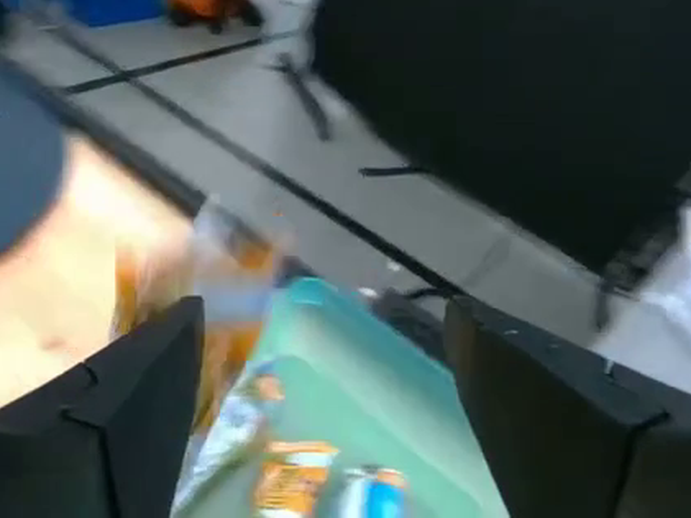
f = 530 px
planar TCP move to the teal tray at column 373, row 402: Right: 2.2 inches and down: 7.1 inches.
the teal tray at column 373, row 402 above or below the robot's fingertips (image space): Below.
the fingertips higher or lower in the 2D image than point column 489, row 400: Higher.
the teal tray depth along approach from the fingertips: 7.8 inches.
